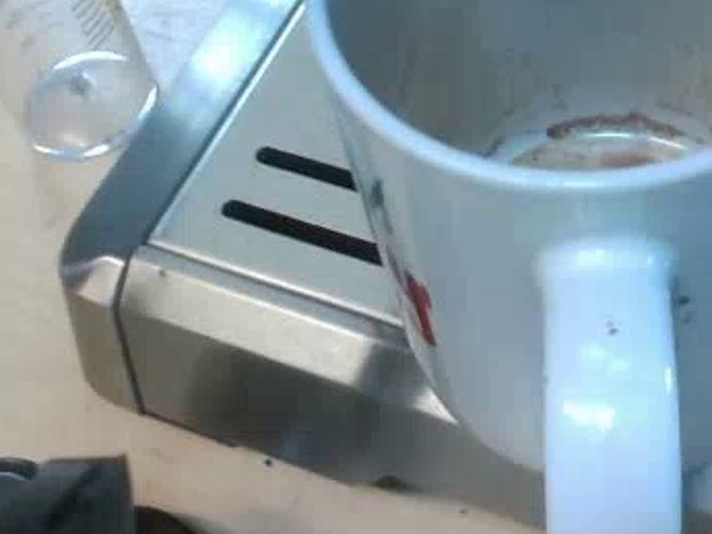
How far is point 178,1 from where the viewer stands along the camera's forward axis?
0.399m

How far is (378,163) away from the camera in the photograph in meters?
0.172

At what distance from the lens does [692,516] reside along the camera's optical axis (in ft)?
0.763

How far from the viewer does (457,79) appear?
8.93 inches

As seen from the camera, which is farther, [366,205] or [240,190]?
[240,190]

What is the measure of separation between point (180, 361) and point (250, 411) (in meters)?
0.019

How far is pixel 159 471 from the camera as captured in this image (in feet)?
1.023

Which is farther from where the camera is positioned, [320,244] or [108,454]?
[108,454]

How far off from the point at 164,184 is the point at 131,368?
4.3cm

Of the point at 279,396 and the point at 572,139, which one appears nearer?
the point at 572,139

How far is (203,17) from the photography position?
0.392m

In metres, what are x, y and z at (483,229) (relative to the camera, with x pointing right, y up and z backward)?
(0.017, 0.005, -0.166)

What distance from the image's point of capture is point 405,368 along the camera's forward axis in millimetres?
253

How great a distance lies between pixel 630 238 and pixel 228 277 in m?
0.128

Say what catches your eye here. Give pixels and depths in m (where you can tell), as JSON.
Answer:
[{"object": "mug", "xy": [613, 52], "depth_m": 0.230}, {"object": "measuring glass", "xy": [67, 31]}]

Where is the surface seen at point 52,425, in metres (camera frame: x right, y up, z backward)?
(-0.075, -0.040, -0.325)

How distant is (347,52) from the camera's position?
0.182 metres

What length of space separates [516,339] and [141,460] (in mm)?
151
